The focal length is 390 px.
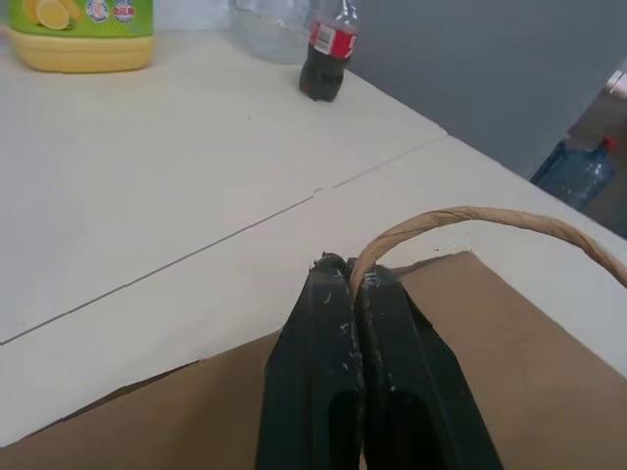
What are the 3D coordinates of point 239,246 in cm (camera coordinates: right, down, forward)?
(-5.7, 0.7, 30.8)

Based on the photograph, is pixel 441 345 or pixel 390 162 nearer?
pixel 441 345

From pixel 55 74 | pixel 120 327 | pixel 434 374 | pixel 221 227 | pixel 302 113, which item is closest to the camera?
pixel 434 374

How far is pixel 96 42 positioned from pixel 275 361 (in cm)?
47.5

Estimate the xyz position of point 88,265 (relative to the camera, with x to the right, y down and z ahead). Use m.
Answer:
(-0.149, 0.019, 0.257)

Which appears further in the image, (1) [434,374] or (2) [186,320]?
(2) [186,320]

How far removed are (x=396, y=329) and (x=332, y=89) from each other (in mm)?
525

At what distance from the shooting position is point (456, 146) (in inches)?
22.49

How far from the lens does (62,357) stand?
0.212 metres

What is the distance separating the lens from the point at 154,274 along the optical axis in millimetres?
267

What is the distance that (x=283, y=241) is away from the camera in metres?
0.326

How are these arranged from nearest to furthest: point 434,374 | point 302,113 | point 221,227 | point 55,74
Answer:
point 434,374, point 221,227, point 55,74, point 302,113

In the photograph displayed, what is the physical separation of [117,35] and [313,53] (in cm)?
23.4

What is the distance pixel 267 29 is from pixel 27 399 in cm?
54.9

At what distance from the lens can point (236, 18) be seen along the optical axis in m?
0.582

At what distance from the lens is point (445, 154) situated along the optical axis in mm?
542

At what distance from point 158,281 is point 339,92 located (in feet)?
1.457

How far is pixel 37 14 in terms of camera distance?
1.205ft

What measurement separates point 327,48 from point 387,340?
499 mm

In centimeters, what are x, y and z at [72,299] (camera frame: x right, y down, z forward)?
(-14.8, 3.8, 23.7)

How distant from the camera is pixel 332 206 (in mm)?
381

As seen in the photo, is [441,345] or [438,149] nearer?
[441,345]

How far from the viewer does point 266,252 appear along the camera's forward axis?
0.311m
